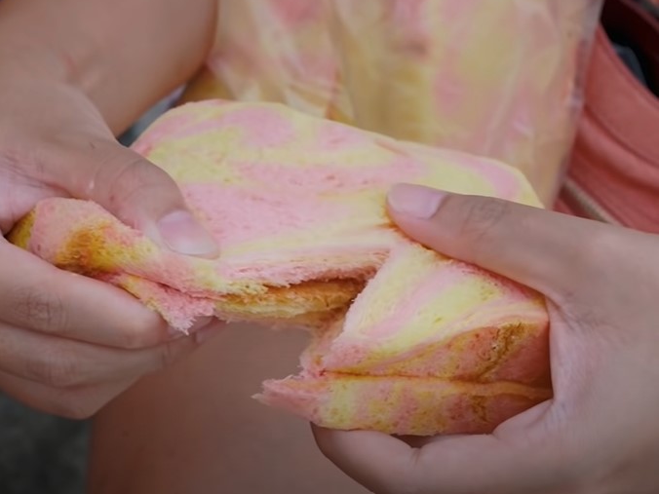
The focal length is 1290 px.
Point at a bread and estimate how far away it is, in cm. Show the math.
Position in the image: (325, 265)
Edges: (40, 203), (547, 366)
Span in the image = √((547 − 40)² + (366 − 203)²) = 533 px
Physical span ≈ 13.5 cm
Depth = focal length × physical span ÷ span in the image = 1290 × 13.5 ÷ 533 = 32.7 cm
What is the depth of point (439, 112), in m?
0.417
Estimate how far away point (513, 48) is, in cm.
41.2
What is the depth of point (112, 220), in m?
0.321
